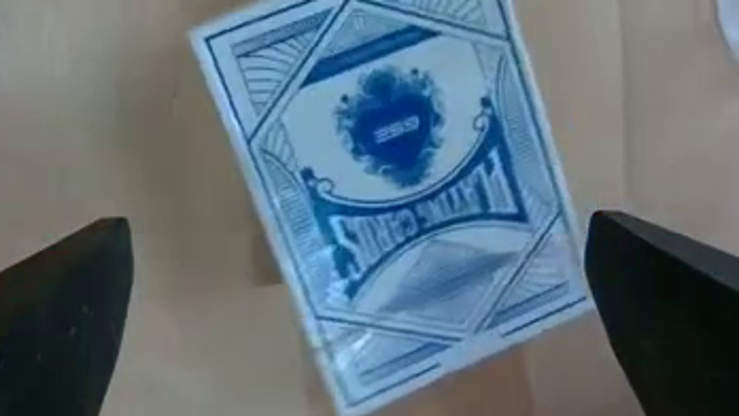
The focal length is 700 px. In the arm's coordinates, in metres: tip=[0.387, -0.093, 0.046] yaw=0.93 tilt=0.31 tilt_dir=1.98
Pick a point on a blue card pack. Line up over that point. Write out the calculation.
Blue card pack: pixel (393, 175)
Spot straight below the gripper: (334, 209)
Gap right in the image ≈ 0.012 m
Gap up in the image ≈ 0.007 m
Image right, in the arm's axes = (cos(yaw), sin(yaw)) = (cos(0.93), sin(0.93)) = (0.598, 0.802)
Image up, in the arm's axes = (-sin(yaw), cos(yaw)) = (-0.802, 0.598)
Move = gap right · image right + gap up · image up = 0.012 · (0.598, 0.802) + 0.007 · (-0.802, 0.598) = (0.002, 0.014) m
Target = tip + move = (0.387, -0.093) + (0.002, 0.014) = (0.389, -0.079) m
Length of the move = √(0.002² + 0.014²) = 0.014 m
Already lined up (within 0.02 m)? 0.014 < 0.02, so yes
